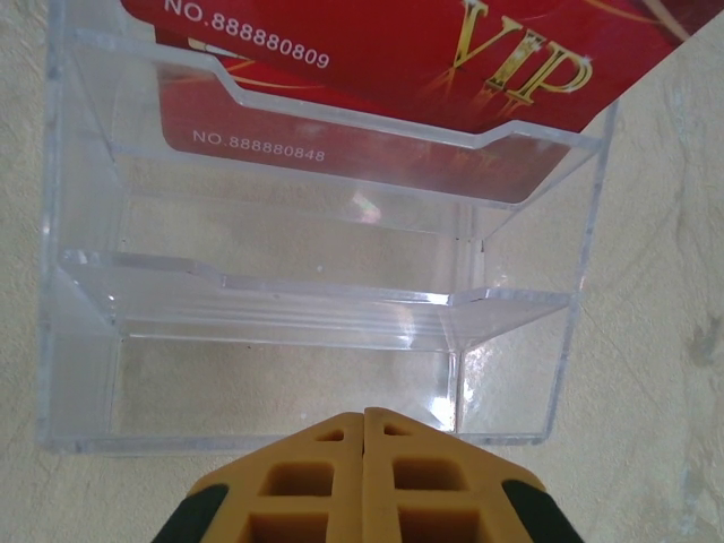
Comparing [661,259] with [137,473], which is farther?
[661,259]

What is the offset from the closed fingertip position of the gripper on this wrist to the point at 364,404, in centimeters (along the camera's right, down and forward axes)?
(0.1, 0.8, 4.2)

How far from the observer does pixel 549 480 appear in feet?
0.505

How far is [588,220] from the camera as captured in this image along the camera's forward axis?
16.1 centimetres

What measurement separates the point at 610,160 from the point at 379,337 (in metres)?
0.111

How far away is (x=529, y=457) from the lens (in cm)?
15.2

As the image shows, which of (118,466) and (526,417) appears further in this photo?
(526,417)

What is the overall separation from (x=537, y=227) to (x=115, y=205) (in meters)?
0.132

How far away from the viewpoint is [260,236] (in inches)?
5.05

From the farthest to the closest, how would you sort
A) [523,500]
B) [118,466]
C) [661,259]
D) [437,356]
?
[661,259] → [437,356] → [118,466] → [523,500]

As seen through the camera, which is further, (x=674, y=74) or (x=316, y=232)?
(x=674, y=74)

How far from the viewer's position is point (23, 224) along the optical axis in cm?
11.2

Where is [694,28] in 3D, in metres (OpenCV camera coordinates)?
(0.052, -0.037, 0.068)

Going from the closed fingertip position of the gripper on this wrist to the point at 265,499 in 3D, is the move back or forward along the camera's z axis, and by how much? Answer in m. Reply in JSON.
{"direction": "back", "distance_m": 0.033}

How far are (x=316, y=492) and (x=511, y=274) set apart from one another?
0.341 ft

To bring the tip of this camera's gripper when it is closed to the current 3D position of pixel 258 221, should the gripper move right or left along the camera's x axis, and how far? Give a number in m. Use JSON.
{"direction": "left", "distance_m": 0.029}

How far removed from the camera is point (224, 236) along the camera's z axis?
0.125m

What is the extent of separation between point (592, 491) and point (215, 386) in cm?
13.9

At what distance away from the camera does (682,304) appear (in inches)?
6.78

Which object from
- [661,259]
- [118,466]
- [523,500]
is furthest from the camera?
[661,259]

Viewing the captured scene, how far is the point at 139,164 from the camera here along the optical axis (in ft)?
0.392

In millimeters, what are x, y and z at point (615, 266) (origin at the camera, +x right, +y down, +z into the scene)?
(97, -1, 163)

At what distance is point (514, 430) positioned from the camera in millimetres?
151

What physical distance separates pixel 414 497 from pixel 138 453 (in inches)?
3.56

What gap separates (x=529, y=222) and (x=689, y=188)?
0.253 ft

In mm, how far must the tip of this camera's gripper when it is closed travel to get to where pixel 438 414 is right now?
57

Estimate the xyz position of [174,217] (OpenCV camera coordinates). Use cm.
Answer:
(-5.1, -1.4, 12.2)
